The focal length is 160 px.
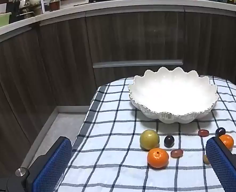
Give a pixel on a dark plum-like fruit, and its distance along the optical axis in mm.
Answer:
(169, 141), 365 mm

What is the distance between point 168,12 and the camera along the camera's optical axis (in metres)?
0.812

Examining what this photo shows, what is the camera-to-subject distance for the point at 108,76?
1.087 metres

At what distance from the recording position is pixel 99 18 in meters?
0.886

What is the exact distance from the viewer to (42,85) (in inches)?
43.22

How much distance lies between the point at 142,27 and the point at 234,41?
61.0 cm

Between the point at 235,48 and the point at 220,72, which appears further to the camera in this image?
the point at 220,72

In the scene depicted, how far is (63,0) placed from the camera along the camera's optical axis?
4.283 ft

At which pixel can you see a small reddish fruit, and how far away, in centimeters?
(177, 153), 33.5 centimeters

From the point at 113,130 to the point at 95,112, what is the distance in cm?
10.2

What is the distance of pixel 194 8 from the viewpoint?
76.6 cm

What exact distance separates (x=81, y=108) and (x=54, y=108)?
23.1 centimetres

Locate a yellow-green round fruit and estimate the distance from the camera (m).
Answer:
(149, 139), 0.357 m

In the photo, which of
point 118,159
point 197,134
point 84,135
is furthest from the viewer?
point 84,135

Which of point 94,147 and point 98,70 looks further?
point 98,70

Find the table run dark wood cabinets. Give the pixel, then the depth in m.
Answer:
[135, 38], 0.927 m

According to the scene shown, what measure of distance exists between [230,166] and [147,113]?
1.154 ft

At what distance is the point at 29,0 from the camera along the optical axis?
3.869 ft

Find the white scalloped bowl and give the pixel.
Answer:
(210, 102)

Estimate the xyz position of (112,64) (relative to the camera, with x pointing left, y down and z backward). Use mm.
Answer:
(39, -200, -1039)

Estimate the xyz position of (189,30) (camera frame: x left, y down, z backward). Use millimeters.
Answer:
(-417, -390, -844)

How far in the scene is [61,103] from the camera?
1.279 metres
